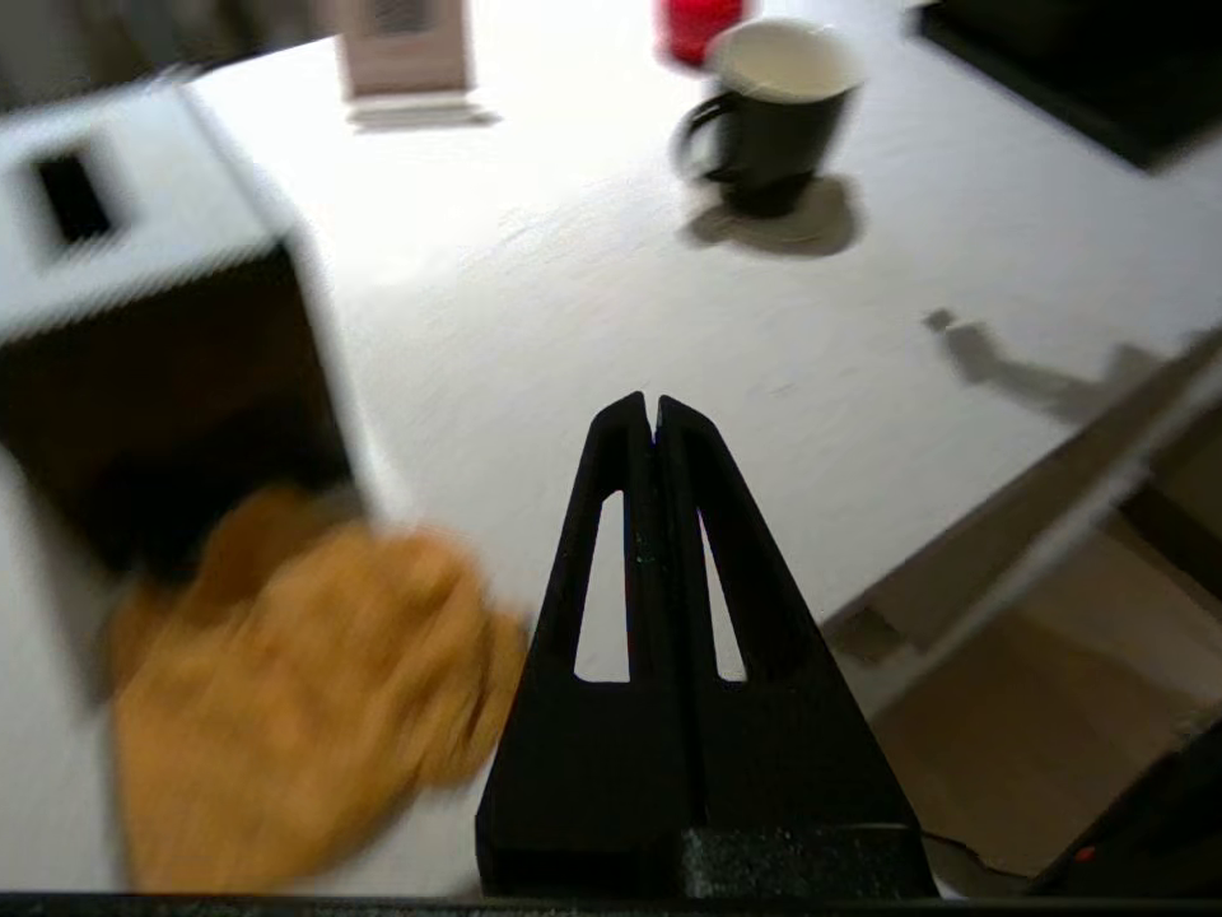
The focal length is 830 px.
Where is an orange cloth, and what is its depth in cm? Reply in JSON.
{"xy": [316, 676], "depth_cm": 34.3}
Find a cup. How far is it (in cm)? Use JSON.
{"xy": [786, 68], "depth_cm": 53.4}
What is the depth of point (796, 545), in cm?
42.0
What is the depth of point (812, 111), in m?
0.494
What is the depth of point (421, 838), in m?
0.328
